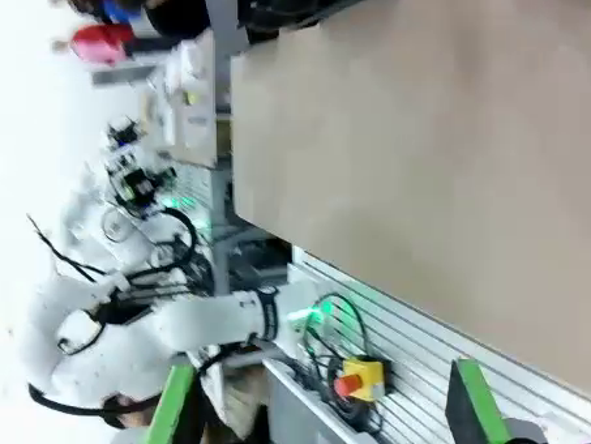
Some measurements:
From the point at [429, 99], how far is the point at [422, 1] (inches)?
4.7 inches
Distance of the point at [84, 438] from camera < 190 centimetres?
No
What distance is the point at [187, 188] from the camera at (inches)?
97.1 inches
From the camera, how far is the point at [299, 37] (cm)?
79.9 centimetres
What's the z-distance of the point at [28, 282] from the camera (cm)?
454.7 centimetres
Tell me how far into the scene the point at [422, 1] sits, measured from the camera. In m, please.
0.500 metres
